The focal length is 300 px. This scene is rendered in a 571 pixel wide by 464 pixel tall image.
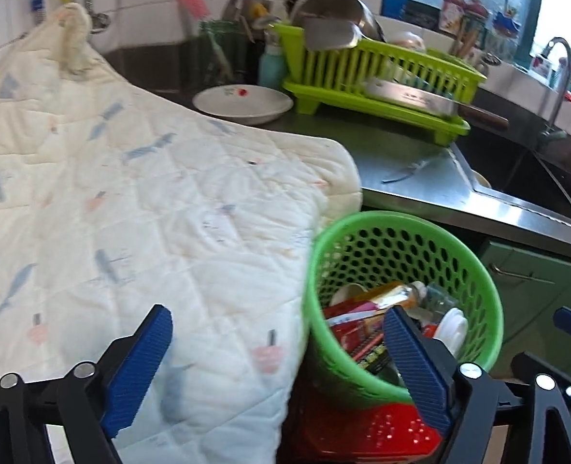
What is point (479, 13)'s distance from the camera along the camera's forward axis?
1.813 ft

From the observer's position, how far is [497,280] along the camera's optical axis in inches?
18.91

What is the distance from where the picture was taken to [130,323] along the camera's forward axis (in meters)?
0.216

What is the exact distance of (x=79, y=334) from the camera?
0.198 metres

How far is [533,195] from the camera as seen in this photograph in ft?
2.191

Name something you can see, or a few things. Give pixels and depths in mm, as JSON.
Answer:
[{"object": "quilted white cloth", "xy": [82, 215], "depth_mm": 295}]

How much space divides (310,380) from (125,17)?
0.879 m

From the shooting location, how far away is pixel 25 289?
0.699 ft

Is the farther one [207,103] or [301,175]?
[207,103]

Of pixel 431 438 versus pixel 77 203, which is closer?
pixel 77 203

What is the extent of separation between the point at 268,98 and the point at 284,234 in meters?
0.379

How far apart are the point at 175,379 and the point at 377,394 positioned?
179 millimetres

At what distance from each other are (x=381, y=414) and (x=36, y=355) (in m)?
0.509

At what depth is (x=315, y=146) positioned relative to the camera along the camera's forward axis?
1.368 ft

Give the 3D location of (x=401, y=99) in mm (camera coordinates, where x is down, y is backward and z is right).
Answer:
(-246, -488, 217)

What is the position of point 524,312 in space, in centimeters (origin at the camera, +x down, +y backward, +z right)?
(20.3, -54.3, 59.6)

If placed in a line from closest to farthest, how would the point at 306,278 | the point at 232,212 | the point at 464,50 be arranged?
the point at 306,278 < the point at 232,212 < the point at 464,50

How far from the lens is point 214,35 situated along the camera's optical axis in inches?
23.00
